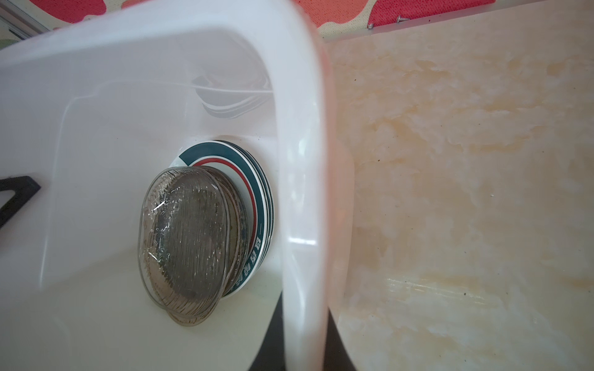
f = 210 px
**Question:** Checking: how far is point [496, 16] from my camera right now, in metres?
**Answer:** 0.288 metres

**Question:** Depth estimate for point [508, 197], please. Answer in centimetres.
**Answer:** 21.7 centimetres

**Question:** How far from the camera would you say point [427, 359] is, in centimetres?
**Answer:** 19.5 centimetres

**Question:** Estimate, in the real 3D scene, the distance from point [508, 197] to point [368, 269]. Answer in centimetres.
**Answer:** 16.2 centimetres

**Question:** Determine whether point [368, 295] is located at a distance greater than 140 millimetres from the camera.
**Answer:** Yes

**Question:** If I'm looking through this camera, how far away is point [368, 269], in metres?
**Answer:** 0.235 metres

